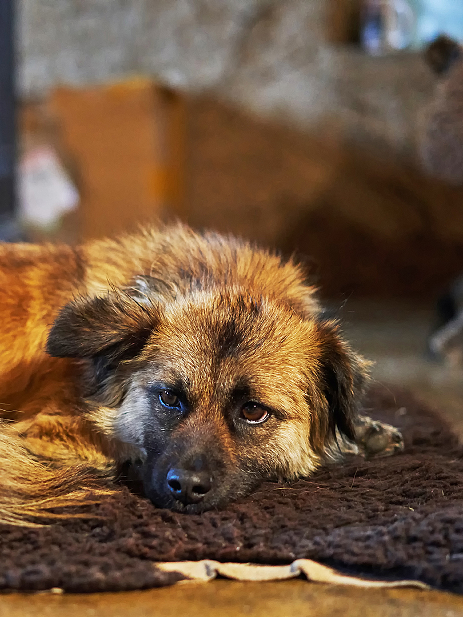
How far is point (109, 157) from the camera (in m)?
3.215
